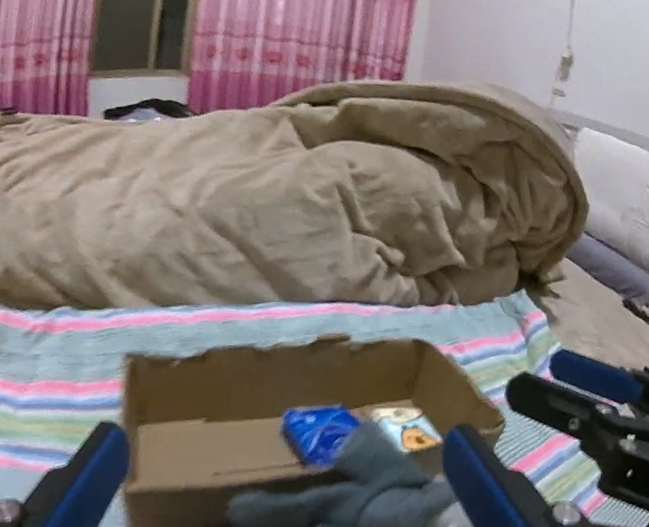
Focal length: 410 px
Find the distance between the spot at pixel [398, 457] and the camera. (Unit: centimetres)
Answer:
18.8
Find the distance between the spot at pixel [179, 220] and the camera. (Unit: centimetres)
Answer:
45.8
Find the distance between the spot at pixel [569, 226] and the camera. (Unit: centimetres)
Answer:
64.4
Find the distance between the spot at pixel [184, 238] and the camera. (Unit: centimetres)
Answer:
44.9
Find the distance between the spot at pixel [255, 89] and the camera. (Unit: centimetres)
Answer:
253.6
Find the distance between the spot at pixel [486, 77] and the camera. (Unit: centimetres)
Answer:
219.3
